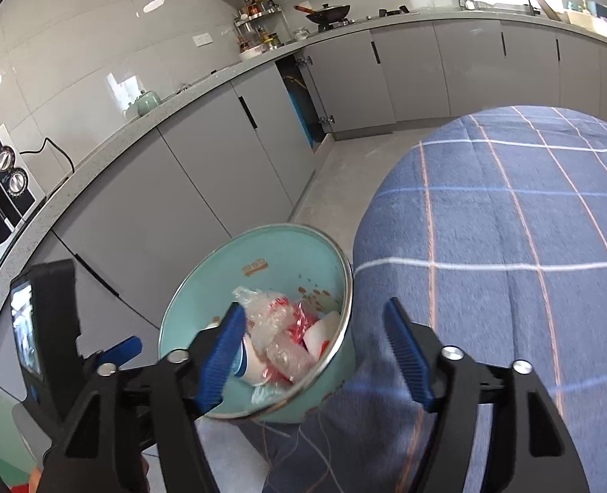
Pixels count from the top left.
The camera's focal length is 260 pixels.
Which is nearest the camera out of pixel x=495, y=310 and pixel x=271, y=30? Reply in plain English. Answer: Pixel x=495, y=310.
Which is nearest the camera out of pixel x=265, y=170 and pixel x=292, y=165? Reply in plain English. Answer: Pixel x=265, y=170.
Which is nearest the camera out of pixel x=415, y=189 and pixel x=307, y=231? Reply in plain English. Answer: Pixel x=415, y=189.
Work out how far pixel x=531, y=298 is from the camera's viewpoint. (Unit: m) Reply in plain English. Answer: 0.123m, roughly.
